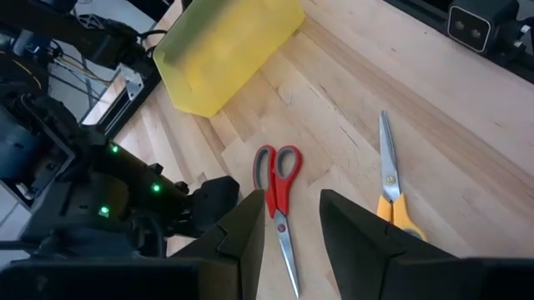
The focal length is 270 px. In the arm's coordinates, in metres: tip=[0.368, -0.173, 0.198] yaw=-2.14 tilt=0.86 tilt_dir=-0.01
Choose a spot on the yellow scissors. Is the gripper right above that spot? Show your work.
Yellow scissors: pixel (392, 211)
Spot straight below the gripper: (389, 230)
Gap right in the image ~ 0.007 m
Gap up in the image ~ 0.019 m
Image right, in the arm's axes = (cos(yaw), sin(yaw)) = (cos(-2.14), sin(-2.14)) = (-0.539, -0.842)
Image up, in the arm's axes = (-sin(yaw), cos(yaw)) = (0.842, -0.539)
Move = gap right * image right + gap up * image up = 0.007 * (-0.539, -0.842) + 0.019 * (0.842, -0.539) = (0.012, -0.016) m
Target = tip + move = (0.368, -0.173) + (0.012, -0.016) = (0.380, -0.189) m
Length of the move = sqrt(0.012**2 + (-0.016)**2) = 0.02000 m
Lined up (within 0.02 m)? 0.02000 >= 0.02, so no
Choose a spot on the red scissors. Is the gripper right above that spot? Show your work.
Red scissors: pixel (277, 188)
Spot straight below the gripper: (389, 230)
Gap right in the image ~ -0.127 m
Gap up in the image ~ 0.058 m
Image right, in the arm's axes = (cos(yaw), sin(yaw)) = (cos(-2.14), sin(-2.14)) = (-0.539, -0.842)
Image up, in the arm's axes = (-sin(yaw), cos(yaw)) = (0.842, -0.539)
Move = gap right * image right + gap up * image up = -0.127 * (-0.539, -0.842) + 0.058 * (0.842, -0.539) = (0.117, 0.076) m
Target = tip + move = (0.368, -0.173) + (0.117, 0.076) = (0.485, -0.097) m
Length of the move = sqrt(0.117**2 + 0.076**2) = 0.140 m
Lined up (within 0.02 m)? 0.140 >= 0.02, so no
